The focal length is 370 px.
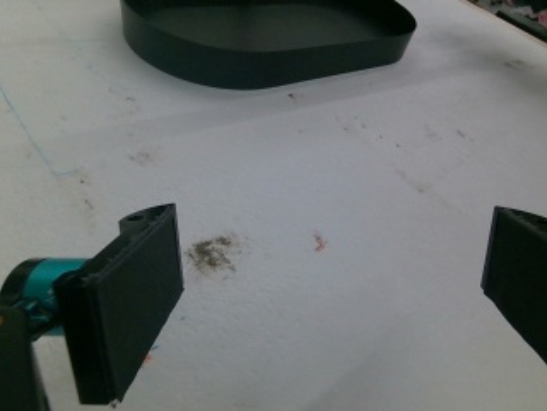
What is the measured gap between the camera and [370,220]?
21.5cm

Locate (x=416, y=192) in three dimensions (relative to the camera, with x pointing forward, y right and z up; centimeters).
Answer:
(24.1, 9.5, 0.9)

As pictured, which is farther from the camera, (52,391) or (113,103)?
(113,103)

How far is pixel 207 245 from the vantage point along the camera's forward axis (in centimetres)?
18.2

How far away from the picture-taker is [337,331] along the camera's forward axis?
0.16m

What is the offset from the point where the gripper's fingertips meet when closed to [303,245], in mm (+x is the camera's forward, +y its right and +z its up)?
(80, -1, -13)

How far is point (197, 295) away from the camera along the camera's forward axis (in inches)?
6.45

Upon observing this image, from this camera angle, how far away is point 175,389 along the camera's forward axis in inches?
5.41

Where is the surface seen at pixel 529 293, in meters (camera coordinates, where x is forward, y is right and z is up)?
(0.079, 0.057, -0.020)

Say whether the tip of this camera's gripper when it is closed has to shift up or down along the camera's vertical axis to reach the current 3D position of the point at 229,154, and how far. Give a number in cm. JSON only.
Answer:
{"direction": "up", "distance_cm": 3.8}

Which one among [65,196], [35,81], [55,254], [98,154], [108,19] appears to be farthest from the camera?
[108,19]

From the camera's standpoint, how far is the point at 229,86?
274 mm

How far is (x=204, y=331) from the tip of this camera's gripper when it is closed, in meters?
0.07

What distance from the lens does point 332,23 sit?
1.333ft

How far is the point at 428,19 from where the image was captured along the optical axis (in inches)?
19.73

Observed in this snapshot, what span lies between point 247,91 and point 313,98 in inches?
2.10

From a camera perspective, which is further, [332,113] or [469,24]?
[469,24]

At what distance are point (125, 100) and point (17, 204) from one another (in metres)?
0.10

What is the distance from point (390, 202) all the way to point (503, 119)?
0.20 m

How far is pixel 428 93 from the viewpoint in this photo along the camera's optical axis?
34.4 centimetres

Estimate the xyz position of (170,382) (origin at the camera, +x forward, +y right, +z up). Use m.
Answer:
(0.138, -0.038, -0.065)

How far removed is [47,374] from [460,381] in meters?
0.16

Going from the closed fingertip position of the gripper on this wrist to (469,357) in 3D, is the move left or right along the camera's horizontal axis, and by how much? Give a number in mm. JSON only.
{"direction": "right", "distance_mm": 75}

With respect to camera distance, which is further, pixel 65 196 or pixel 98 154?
pixel 98 154

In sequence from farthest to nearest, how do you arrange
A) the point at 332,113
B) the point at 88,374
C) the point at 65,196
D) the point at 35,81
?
the point at 332,113 > the point at 35,81 > the point at 65,196 > the point at 88,374

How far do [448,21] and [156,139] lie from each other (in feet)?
1.61

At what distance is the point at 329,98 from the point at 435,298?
180 mm
